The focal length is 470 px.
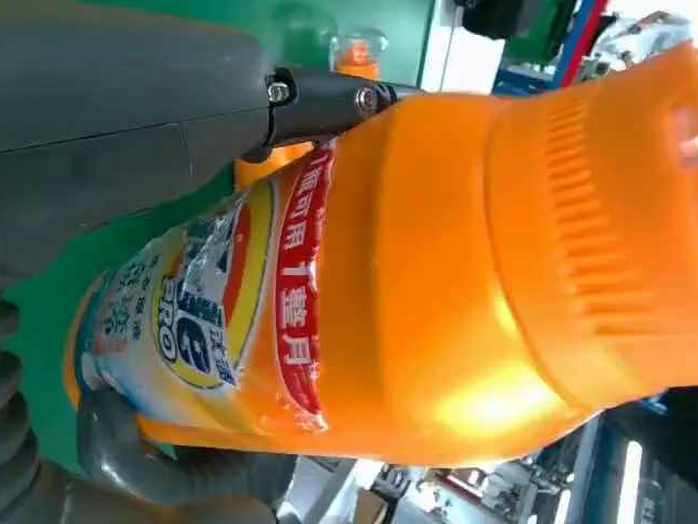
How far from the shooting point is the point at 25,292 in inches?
11.81

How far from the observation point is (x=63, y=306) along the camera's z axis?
330 mm

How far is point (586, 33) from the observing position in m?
1.869

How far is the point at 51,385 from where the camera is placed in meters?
0.343
